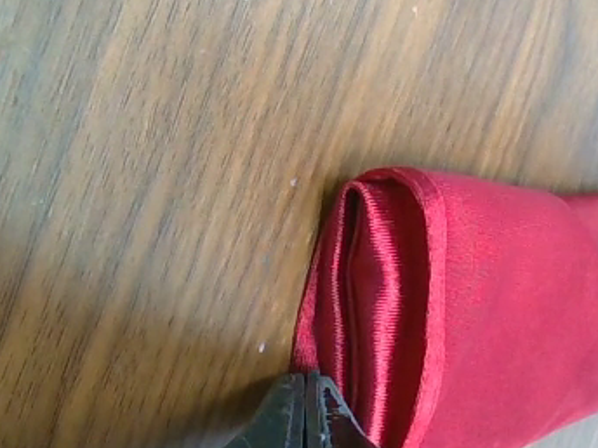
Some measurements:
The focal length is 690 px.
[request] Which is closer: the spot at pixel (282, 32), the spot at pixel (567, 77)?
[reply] The spot at pixel (282, 32)
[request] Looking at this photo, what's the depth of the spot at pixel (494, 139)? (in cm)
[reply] Around 18.4cm
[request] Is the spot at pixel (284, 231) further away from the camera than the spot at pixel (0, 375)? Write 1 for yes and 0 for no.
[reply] 1
